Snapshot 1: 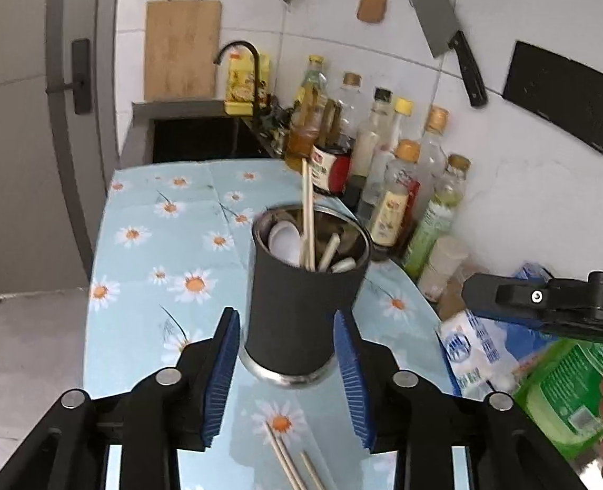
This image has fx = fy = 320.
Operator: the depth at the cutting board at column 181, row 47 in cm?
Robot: 90.5 centimeters.
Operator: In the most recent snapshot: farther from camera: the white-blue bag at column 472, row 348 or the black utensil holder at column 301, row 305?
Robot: The white-blue bag.
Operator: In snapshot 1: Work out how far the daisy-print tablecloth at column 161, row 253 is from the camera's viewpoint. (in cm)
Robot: 46.4 centimeters.
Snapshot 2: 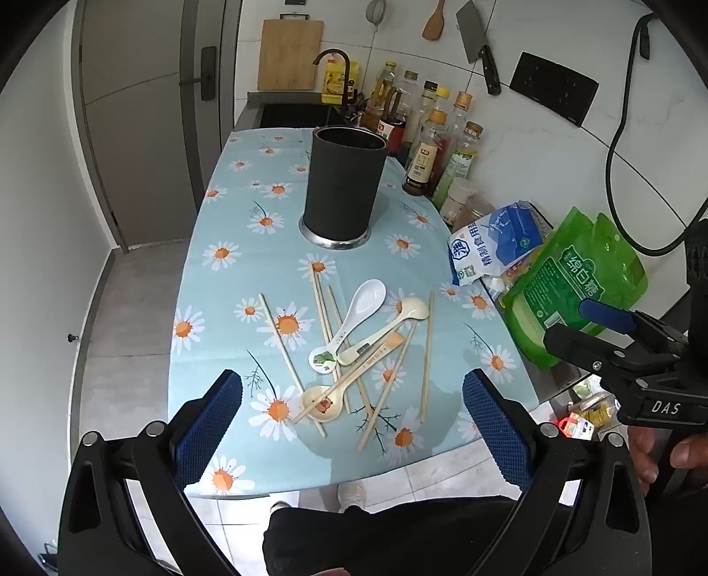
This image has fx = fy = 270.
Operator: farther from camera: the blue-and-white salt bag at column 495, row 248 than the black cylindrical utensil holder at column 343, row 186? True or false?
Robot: True.
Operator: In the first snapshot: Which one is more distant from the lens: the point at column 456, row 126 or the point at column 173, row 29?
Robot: The point at column 173, row 29.
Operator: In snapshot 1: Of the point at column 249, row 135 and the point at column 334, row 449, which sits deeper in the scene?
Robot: The point at column 249, row 135.
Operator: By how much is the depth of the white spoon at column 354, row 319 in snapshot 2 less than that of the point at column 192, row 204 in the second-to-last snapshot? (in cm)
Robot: 24.1 centimeters.
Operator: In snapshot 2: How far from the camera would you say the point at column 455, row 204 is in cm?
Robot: 48.3 centimeters.
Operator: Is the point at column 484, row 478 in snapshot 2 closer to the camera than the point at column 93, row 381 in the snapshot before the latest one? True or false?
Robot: False.
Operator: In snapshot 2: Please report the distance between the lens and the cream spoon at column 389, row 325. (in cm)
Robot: 34.2 centimeters.
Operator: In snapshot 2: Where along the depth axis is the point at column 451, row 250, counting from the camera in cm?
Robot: 45.5 centimeters.
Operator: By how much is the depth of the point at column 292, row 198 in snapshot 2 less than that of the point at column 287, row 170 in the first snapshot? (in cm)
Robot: 27.6 centimeters.
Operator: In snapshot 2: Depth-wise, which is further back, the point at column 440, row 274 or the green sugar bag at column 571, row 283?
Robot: The point at column 440, row 274.
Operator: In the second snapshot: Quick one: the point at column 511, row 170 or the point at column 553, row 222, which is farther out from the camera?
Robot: The point at column 511, row 170.
